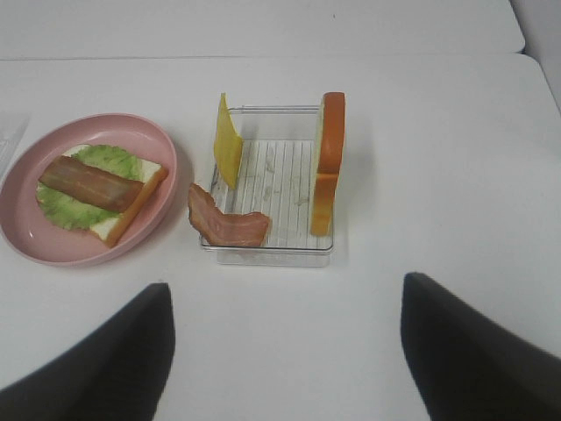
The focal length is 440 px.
Input: Which one is more in the foreground, the spot at pixel <18, 300> or the spot at pixel <503, 98>?
Output: the spot at pixel <18, 300>
Input: Along the viewing direction, how far away is the spot at pixel <230, 154>? In millimetres, please.
Output: about 520 mm
Input: Need depth of the spot at pixel <498, 277> from the camera. In millimetres, please.
Output: about 436 mm
